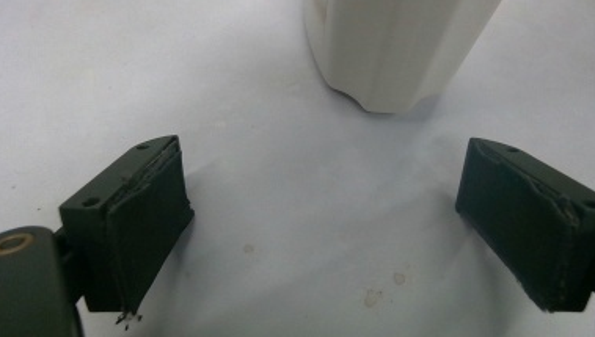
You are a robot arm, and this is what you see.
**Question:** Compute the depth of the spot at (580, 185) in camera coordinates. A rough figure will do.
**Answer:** 0.06 metres

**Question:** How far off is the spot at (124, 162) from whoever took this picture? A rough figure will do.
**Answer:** 0.08 metres

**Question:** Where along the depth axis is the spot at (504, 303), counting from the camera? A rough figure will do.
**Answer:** 0.09 metres

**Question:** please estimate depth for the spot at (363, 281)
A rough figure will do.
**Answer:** 0.10 metres

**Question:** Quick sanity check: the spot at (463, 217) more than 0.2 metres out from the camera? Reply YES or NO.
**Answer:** NO

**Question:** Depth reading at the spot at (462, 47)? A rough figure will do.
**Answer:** 0.09 metres

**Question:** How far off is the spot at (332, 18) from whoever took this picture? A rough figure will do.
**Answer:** 0.09 metres

